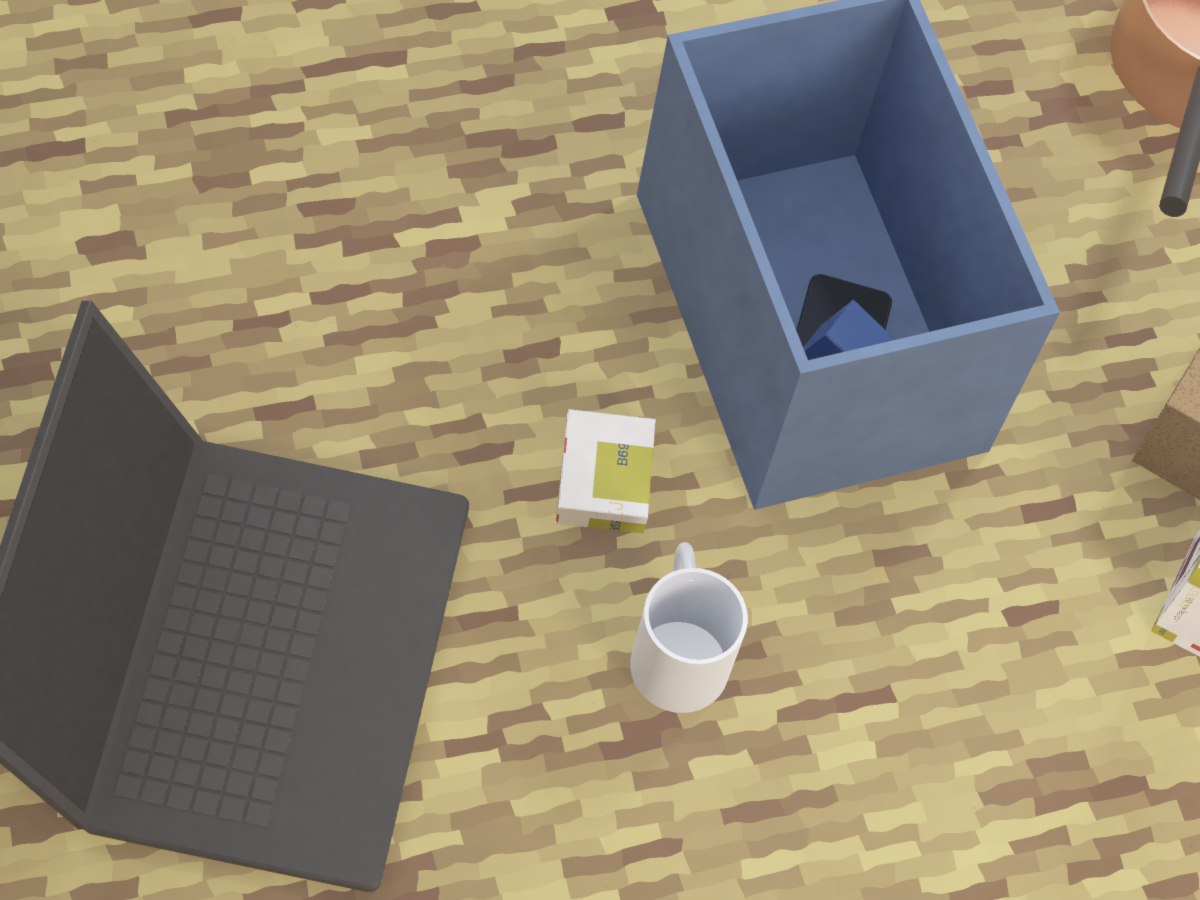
Seen from the camera, the box near (606, 471) lies at a depth of 191 cm.
The mug near (688, 630) is at a depth of 189 cm.
Measured point to point, the box near (606, 471) and the laptop near (213, 631) are 32 cm apart.
